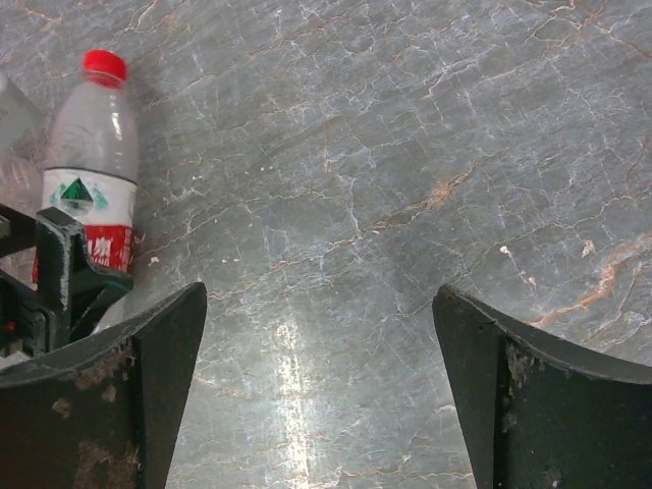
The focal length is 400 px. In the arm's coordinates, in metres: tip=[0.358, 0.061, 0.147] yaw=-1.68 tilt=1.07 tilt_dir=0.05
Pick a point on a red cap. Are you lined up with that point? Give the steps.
Red cap: pixel (98, 60)
Where the gripper would land if it went straight down: (374, 300)
Error right in the picture ≈ -0.192 m
Error up in the picture ≈ 0.181 m
Picture right, in the arm's axes = (cos(yaw), sin(yaw)) = (cos(-1.68), sin(-1.68)) = (-0.109, -0.994)
Picture up, in the arm's axes = (-sin(yaw), cos(yaw)) = (0.994, -0.109)
Move = error right · picture right + error up · picture up = -0.192 · (-0.109, -0.994) + 0.181 · (0.994, -0.109) = (0.201, 0.171) m
Target = tip + move = (0.358, 0.061) + (0.201, 0.171) = (0.559, 0.232) m
Distance to move = √(0.201² + 0.171²) = 0.264 m
Lined up (within 0.02 m)? 0.264 ≥ 0.02, so no
